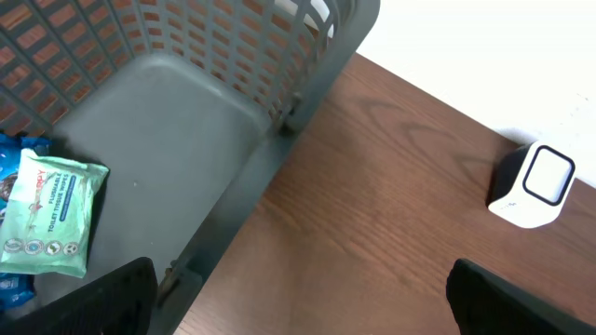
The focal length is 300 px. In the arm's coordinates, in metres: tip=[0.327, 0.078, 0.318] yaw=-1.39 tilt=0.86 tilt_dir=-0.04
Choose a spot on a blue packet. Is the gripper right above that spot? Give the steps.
Blue packet: pixel (9, 163)
Spot straight below the gripper: (236, 284)
Error right in the picture ~ -0.245 m
Error up in the picture ~ 0.114 m
Picture right, in the arm's axes = (cos(yaw), sin(yaw)) = (cos(-1.39), sin(-1.39)) = (0.180, -0.984)
Picture up, in the arm's axes = (-sin(yaw), cos(yaw)) = (0.984, 0.180)
Move = error right * picture right + error up * picture up = -0.245 * (0.180, -0.984) + 0.114 * (0.984, 0.180) = (0.068, 0.262) m
New position = tip + move = (0.327, 0.078) + (0.068, 0.262) = (0.395, 0.340) m
Distance to move = sqrt(0.068**2 + 0.262**2) = 0.271 m
Lined up (within 0.02 m)? 0.271 >= 0.02, so no
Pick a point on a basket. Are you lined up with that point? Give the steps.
Basket: pixel (168, 111)
Spot straight below the gripper: (236, 284)
Error right in the picture ~ -0.114 m
Error up in the picture ~ 0.224 m
Picture right, in the arm's axes = (cos(yaw), sin(yaw)) = (cos(-1.39), sin(-1.39)) = (0.180, -0.984)
Picture up, in the arm's axes = (-sin(yaw), cos(yaw)) = (0.984, 0.180)
Move = error right * picture right + error up * picture up = -0.114 * (0.180, -0.984) + 0.224 * (0.984, 0.180) = (0.200, 0.152) m
New position = tip + move = (0.327, 0.078) + (0.200, 0.152) = (0.527, 0.230) m
Distance to move = sqrt(0.200**2 + 0.152**2) = 0.251 m
Lined up (within 0.02 m)? 0.251 >= 0.02, so no
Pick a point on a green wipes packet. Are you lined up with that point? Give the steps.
Green wipes packet: pixel (51, 219)
Spot straight below the gripper: (236, 284)
Error right in the picture ~ -0.196 m
Error up in the picture ~ 0.059 m
Picture right, in the arm's axes = (cos(yaw), sin(yaw)) = (cos(-1.39), sin(-1.39)) = (0.180, -0.984)
Picture up, in the arm's axes = (-sin(yaw), cos(yaw)) = (0.984, 0.180)
Move = error right * picture right + error up * picture up = -0.196 * (0.180, -0.984) + 0.059 * (0.984, 0.180) = (0.023, 0.203) m
New position = tip + move = (0.327, 0.078) + (0.023, 0.203) = (0.350, 0.281) m
Distance to move = sqrt(0.023**2 + 0.203**2) = 0.204 m
Lined up (within 0.02 m)? 0.204 >= 0.02, so no
